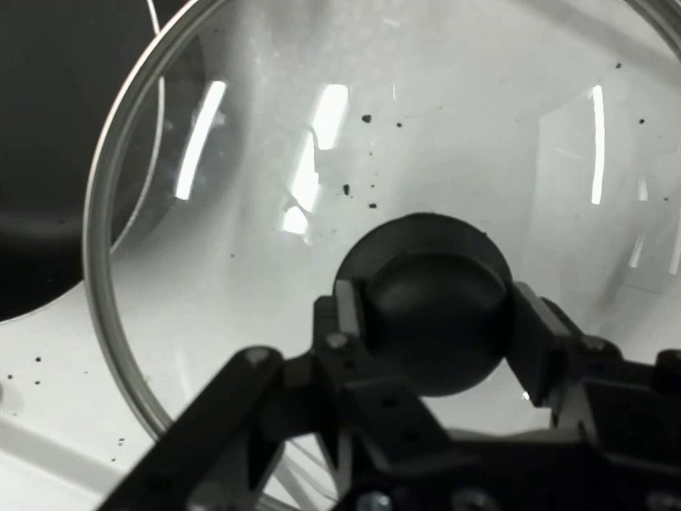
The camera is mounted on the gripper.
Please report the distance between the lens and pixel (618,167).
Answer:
Around 327 mm.
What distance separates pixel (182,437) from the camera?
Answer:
Around 93 mm.
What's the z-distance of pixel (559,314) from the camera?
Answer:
Around 150 mm.
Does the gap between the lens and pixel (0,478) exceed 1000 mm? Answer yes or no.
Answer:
No.
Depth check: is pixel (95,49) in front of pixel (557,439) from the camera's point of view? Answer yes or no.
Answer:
No.
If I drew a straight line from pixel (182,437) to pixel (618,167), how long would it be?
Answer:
Around 321 mm.
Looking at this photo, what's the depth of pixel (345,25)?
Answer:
Around 309 mm.
